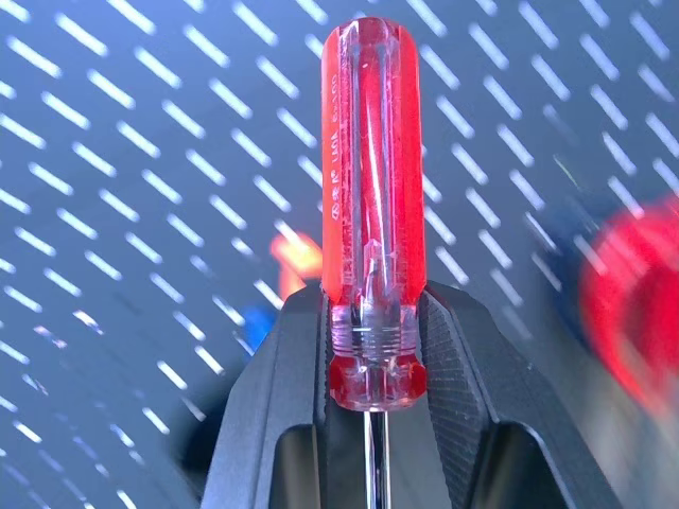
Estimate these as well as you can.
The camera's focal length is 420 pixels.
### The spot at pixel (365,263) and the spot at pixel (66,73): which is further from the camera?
The spot at pixel (66,73)

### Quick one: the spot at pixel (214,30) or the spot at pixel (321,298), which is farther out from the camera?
The spot at pixel (214,30)

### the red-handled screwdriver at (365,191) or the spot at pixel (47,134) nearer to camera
The red-handled screwdriver at (365,191)

